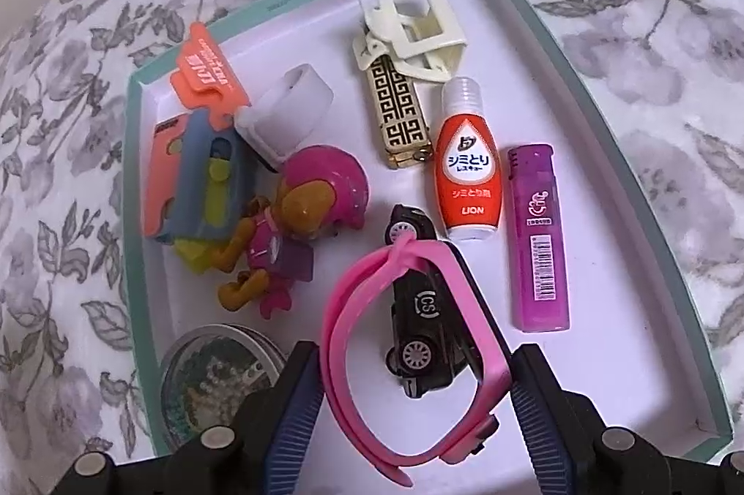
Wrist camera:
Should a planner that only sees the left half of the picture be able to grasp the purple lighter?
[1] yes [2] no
[2]
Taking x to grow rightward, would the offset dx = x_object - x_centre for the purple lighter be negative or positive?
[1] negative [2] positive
[2]
